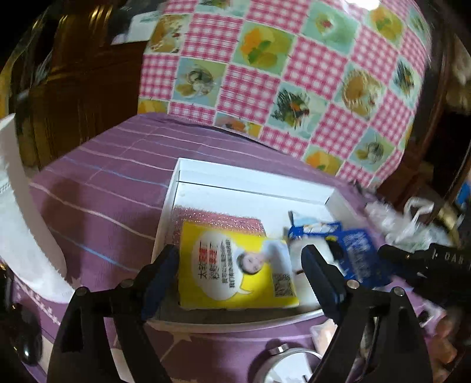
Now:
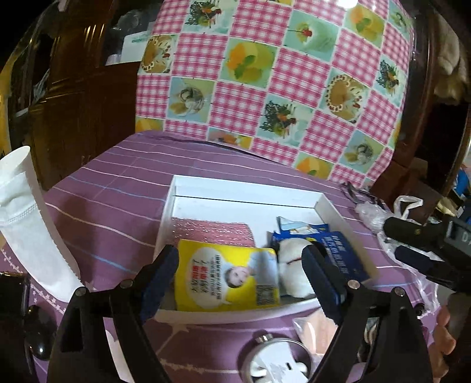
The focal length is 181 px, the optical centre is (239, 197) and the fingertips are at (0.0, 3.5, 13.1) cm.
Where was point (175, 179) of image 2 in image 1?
[179, 163]
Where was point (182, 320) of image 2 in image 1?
[185, 329]
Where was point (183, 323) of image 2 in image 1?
[186, 332]
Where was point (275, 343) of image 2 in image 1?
[291, 354]
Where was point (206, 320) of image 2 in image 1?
[212, 329]
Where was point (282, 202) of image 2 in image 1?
[292, 195]
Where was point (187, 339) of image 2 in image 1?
[191, 350]
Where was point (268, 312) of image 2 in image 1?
[281, 320]
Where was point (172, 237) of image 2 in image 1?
[174, 229]
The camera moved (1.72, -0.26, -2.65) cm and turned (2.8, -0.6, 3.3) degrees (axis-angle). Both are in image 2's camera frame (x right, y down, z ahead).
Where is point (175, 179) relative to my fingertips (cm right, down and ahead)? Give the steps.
Same point in image 1: (179, 163)
Lens distortion: small
With the camera's turn undone = (179, 163) rotated by (-2.8, 0.6, -3.3) degrees = (180, 176)
Parallax in x = 180 − 175 = 5 px, too small to triangulate
Estimated depth ≈ 25.3 cm
Right of the camera ≈ -9.4 cm
Down from the camera ≈ -2.6 cm
From the fingertips = (right, down, depth) − fingertips = (-9.4, -2.6, 25.3) − (0.0, 3.5, 13.1) = (-9.4, -6.1, 12.2) cm
Between the fingers? no
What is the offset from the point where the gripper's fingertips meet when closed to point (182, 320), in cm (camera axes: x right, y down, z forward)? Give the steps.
Same point in image 1: (185, 329)
Lens distortion: too large to triangulate
Estimated depth ≈ 11.8 cm
Right of the camera ≈ -4.6 cm
Down from the camera ≈ 10.0 cm
From the fingertips = (right, down, depth) − fingertips = (-4.6, 10.0, 11.8) − (0.0, 3.5, 13.1) = (-4.6, 6.5, -1.3) cm
Between the fingers? no
